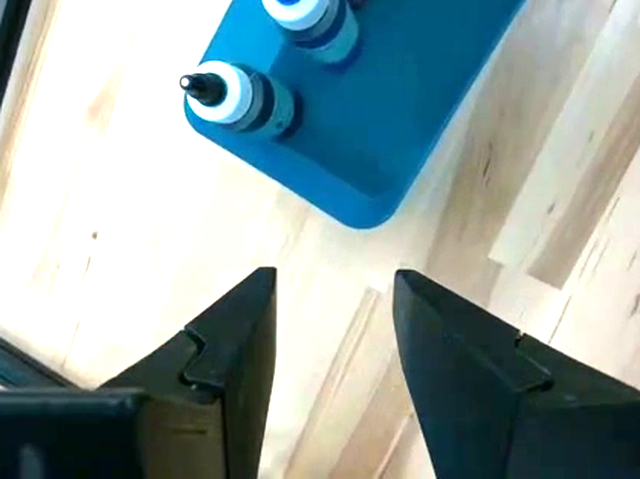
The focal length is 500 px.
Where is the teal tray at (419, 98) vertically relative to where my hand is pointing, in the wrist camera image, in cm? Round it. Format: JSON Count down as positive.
{"down_cm": -2}
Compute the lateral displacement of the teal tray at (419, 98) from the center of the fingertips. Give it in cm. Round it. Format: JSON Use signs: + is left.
{"left_cm": -6}
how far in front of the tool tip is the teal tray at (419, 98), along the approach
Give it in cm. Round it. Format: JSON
{"answer_cm": 20}
